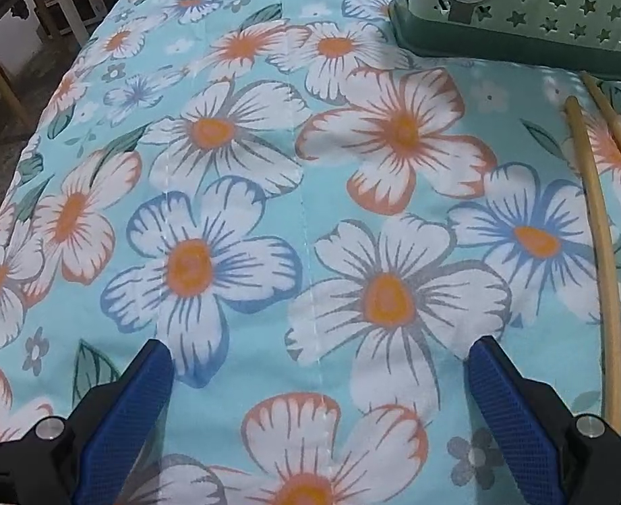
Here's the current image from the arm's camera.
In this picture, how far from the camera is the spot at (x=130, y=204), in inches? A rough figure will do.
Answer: approximately 6 in
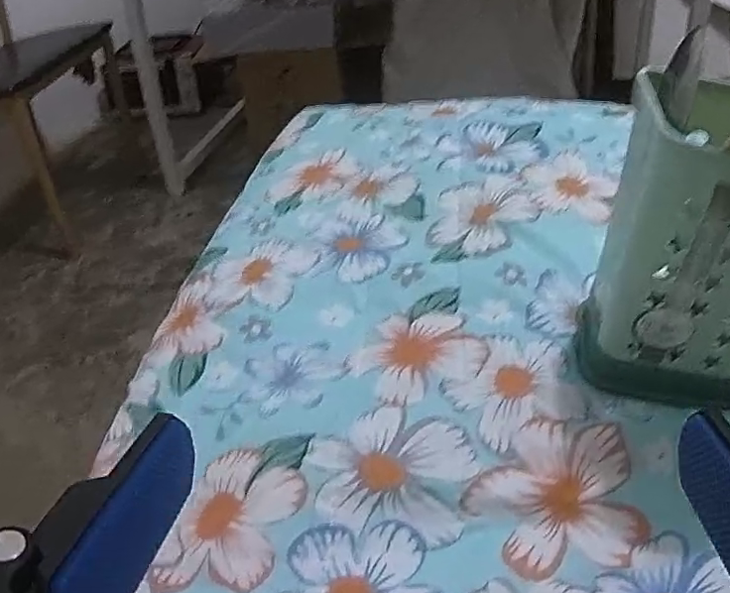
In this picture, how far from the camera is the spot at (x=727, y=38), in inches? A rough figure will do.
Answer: approximately 58 in
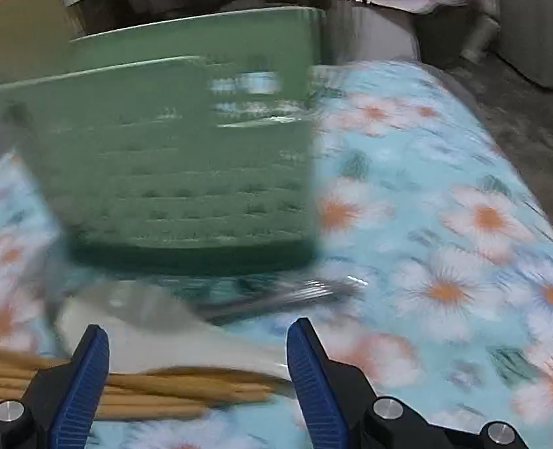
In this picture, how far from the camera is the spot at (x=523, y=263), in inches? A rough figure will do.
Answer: approximately 8 in
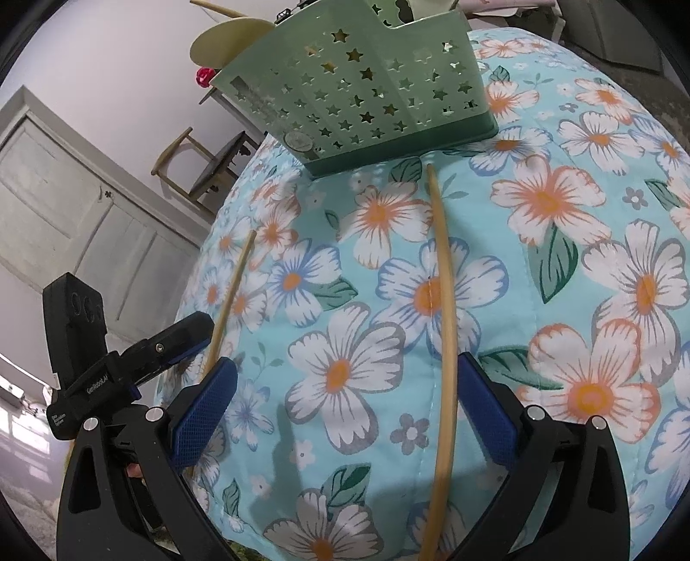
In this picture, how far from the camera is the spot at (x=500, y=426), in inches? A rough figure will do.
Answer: approximately 3 in
